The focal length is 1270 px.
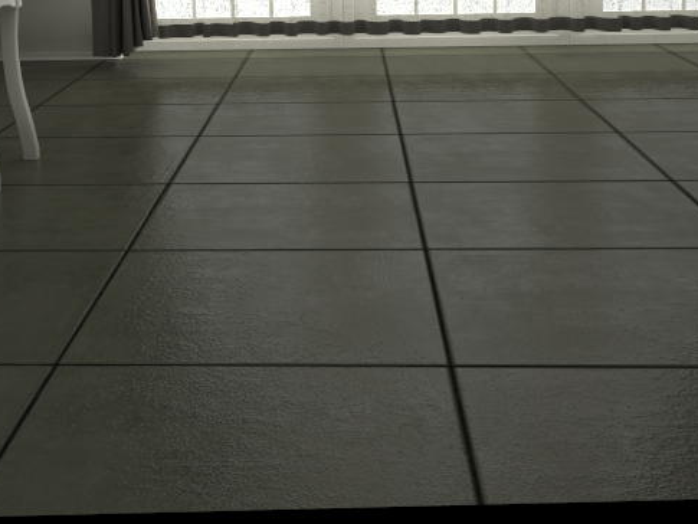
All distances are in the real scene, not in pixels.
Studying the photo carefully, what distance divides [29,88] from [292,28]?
1.21 metres

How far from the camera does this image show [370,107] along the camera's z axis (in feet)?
13.5

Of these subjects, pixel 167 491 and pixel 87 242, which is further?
pixel 87 242

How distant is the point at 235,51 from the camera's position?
18.5ft

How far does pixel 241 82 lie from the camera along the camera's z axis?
4687mm

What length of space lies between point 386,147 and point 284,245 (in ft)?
3.30

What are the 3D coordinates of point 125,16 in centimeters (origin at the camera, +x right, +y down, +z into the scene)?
(-90, -98, 503)

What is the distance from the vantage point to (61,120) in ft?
13.0

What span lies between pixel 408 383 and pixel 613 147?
1781 mm

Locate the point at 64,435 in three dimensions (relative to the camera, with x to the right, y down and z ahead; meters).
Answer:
(-0.37, 0.22, 1.69)

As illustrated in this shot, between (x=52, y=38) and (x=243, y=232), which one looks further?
(x=52, y=38)

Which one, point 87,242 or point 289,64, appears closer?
point 87,242

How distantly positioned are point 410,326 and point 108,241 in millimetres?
779

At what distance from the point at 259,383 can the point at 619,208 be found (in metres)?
1.24

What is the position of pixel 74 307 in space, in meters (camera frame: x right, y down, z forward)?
(-0.47, 0.08, 2.18)

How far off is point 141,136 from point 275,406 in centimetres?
205

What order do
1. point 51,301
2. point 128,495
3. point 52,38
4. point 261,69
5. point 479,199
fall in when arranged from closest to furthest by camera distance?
point 128,495
point 51,301
point 479,199
point 261,69
point 52,38

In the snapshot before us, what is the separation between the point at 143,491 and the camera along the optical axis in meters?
1.54

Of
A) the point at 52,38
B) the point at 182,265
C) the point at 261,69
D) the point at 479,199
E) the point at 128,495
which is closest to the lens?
the point at 128,495

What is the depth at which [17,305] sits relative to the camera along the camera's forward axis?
2192 mm

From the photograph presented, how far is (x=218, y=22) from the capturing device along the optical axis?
533cm

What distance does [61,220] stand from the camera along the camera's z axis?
274cm

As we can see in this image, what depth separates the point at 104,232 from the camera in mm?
2650
